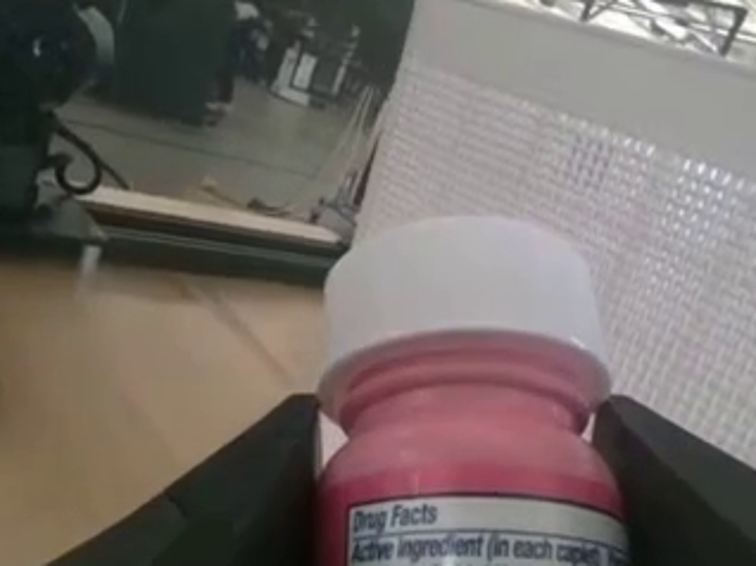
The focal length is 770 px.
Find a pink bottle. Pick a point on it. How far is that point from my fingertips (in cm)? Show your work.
Where the fingertips would meet: pixel (453, 432), depth ≈ 10.9 cm
Pink bottle: pixel (474, 498), depth ≈ 8.1 cm
Ahead = object depth − fingertip depth = 8.1 − 10.9 = -2.8 cm
Right of the fingertips ≈ 0.0 cm
Down from the fingertips ≈ 0.2 cm
Total distance = √(ahead² + right² + down²) = √((-2.8)² + 0.0² + 0.2²) = 2.8 cm
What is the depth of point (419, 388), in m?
0.094
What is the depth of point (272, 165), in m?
3.997
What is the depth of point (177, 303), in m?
0.508
